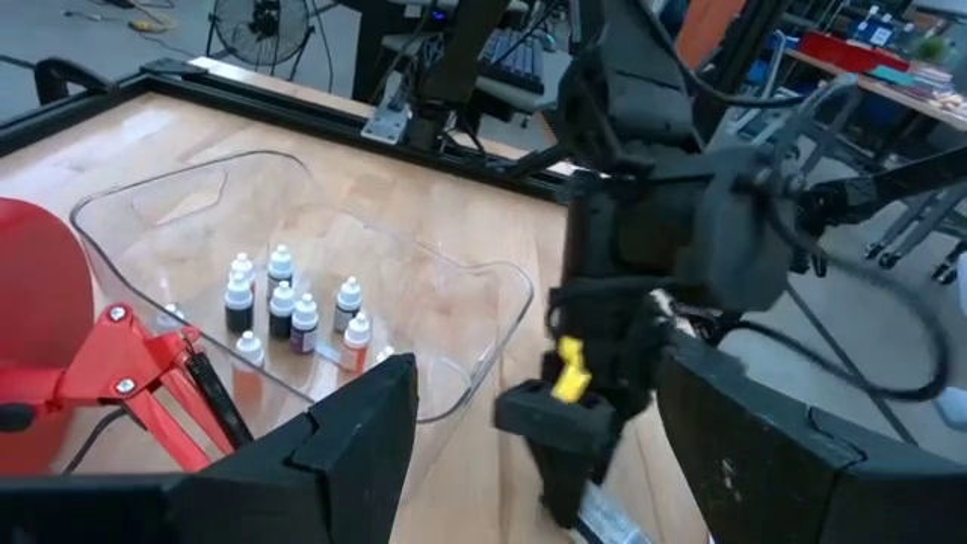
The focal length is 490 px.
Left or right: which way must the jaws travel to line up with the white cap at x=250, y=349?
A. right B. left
B
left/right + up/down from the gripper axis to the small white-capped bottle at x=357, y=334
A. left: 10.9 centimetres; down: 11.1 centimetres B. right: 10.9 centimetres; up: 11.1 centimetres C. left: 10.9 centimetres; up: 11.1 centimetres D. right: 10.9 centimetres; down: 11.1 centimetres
A
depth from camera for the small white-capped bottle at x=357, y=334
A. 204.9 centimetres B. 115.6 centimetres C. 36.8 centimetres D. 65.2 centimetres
C
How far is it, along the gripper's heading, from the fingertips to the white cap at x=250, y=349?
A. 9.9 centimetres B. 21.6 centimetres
B
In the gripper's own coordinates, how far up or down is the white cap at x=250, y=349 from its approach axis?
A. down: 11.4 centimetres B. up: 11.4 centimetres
A
